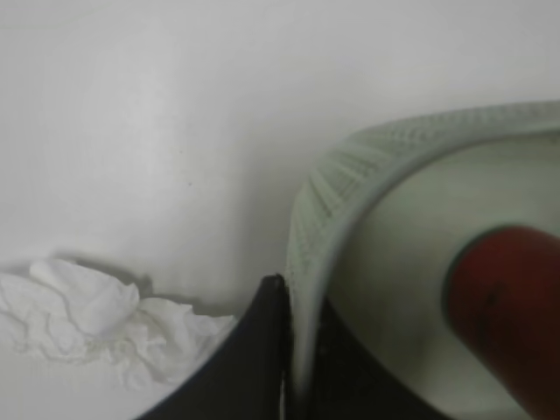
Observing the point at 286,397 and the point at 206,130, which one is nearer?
the point at 286,397

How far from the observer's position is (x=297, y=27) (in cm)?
17.5

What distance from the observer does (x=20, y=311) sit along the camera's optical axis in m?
0.159

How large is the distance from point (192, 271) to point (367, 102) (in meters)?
0.103

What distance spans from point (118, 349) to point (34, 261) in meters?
0.049

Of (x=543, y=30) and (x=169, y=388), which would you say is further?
(x=543, y=30)

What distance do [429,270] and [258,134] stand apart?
0.086 m

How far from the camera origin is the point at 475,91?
188mm

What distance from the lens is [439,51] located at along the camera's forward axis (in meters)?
0.184

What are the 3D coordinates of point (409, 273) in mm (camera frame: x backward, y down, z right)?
(-160, 28, 47)

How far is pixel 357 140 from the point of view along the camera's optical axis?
0.600 ft

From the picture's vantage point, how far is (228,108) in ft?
0.575

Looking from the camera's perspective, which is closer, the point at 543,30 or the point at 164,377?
the point at 164,377

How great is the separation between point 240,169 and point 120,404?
0.113m

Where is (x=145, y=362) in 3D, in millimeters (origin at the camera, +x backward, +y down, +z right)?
(-164, 63, -52)

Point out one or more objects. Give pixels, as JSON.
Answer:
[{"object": "can", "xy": [503, 302]}, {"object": "basket wall", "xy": [319, 211]}]

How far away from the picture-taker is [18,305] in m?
0.159

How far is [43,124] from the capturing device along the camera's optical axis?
0.167m
